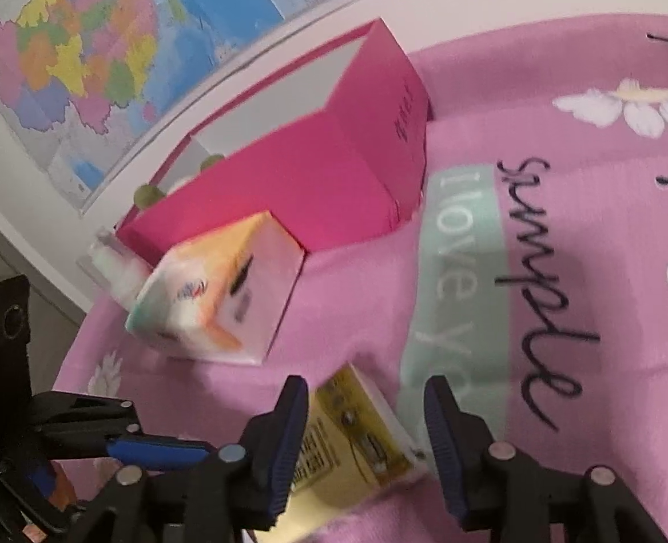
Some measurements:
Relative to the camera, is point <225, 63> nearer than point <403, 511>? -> no
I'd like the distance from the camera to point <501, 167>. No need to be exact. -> approx. 8 inches
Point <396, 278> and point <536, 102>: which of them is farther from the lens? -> point <536, 102>
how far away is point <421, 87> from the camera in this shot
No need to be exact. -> approx. 11 inches
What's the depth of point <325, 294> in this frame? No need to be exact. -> approx. 9 inches
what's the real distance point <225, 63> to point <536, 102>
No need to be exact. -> approx. 14 inches
